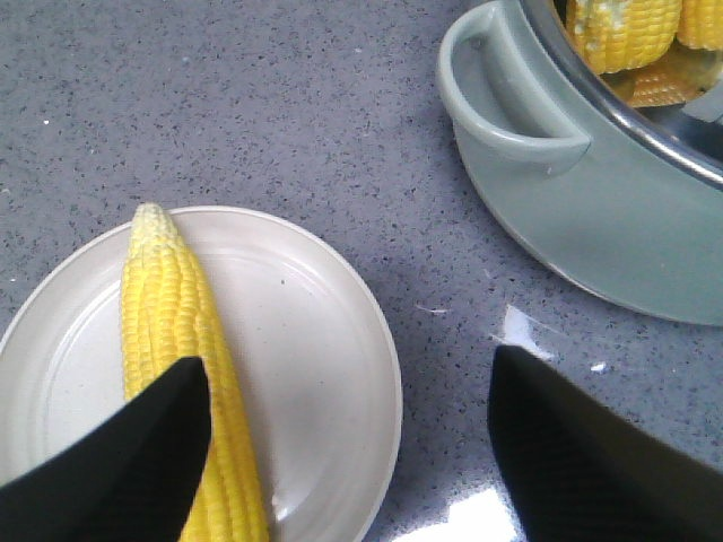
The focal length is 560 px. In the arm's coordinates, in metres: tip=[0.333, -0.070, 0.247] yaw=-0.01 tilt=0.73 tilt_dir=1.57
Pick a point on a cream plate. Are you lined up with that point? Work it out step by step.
Cream plate: pixel (307, 332)
Where the gripper would land if it went straight down: (344, 427)
Error right in the image ≈ -0.018 m
Error up in the image ≈ 0.046 m
Image right, in the arm's axes = (cos(yaw), sin(yaw)) = (cos(-0.01), sin(-0.01)) = (1.000, -0.010)
Image up, in the arm's axes = (-sin(yaw), cos(yaw)) = (0.010, 1.000)
Move = error right × image right + error up × image up = -0.018 × (1.000, -0.010) + 0.046 × (0.010, 1.000) = (-0.018, 0.046) m
New position = tip + move = (0.333, -0.070) + (-0.018, 0.046) = (0.315, -0.024) m
Length of the move = √((-0.018)² + 0.046²) = 0.049 m
Lined up (within 0.02 m)? 0.049 ≥ 0.02, so no
